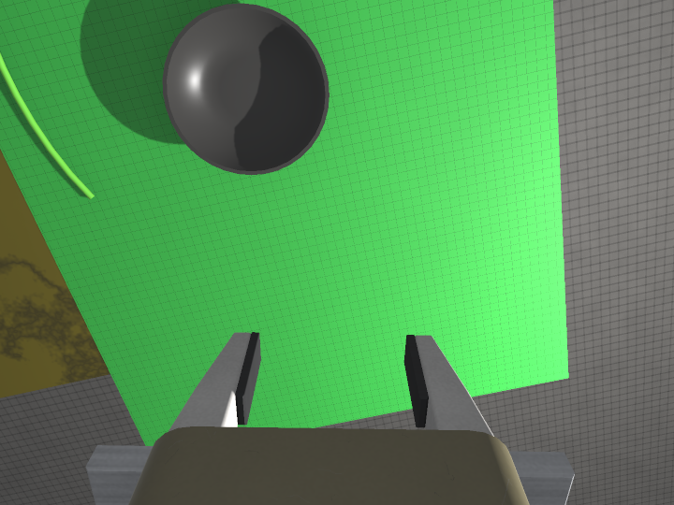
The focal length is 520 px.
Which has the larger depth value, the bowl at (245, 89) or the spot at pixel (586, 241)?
the spot at pixel (586, 241)

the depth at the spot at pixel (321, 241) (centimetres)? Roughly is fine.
about 47 cm

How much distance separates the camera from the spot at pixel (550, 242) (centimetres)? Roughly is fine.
about 47 cm

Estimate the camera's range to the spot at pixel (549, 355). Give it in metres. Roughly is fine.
about 0.53 m

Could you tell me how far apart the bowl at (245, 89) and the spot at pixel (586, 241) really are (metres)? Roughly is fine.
about 1.04 m

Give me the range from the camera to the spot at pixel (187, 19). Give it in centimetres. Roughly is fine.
about 39 cm

